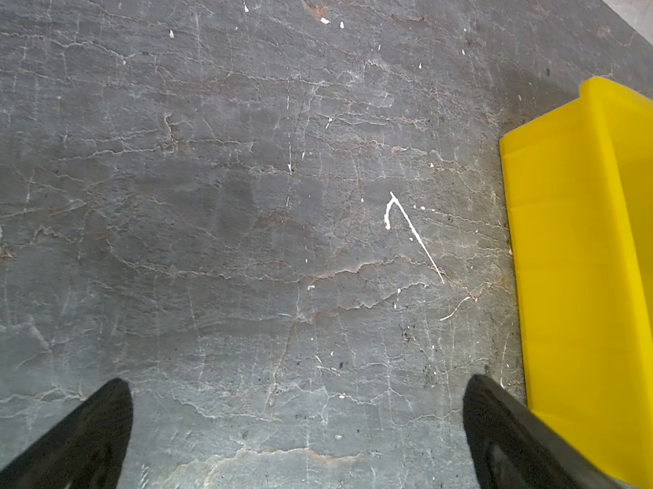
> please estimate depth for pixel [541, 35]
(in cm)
about 35.9 cm
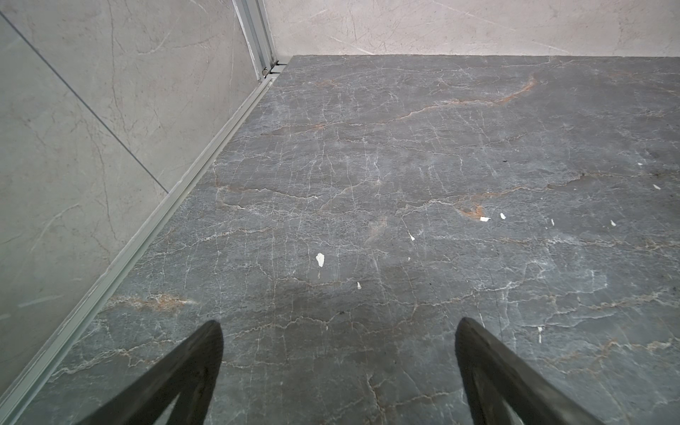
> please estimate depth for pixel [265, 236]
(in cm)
about 20.0 cm
